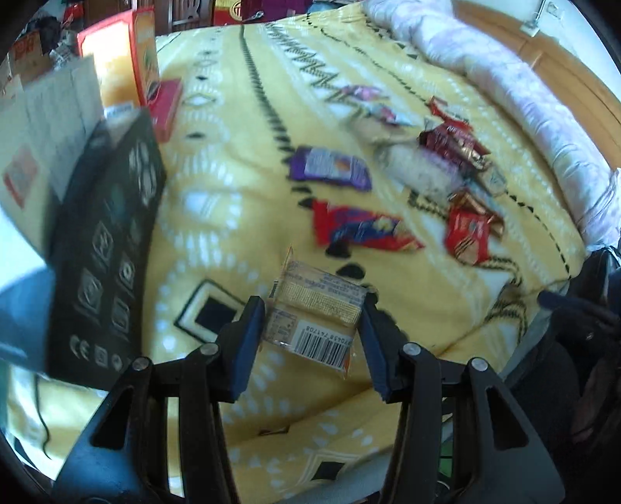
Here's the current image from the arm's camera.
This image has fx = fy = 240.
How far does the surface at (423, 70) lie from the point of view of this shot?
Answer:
438 mm.
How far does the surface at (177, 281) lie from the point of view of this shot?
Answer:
126 mm.
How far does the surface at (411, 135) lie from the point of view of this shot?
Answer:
241 mm.
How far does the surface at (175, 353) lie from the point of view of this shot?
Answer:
102 mm.
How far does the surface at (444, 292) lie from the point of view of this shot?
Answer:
140 mm.
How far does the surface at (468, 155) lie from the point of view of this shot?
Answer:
230 mm.
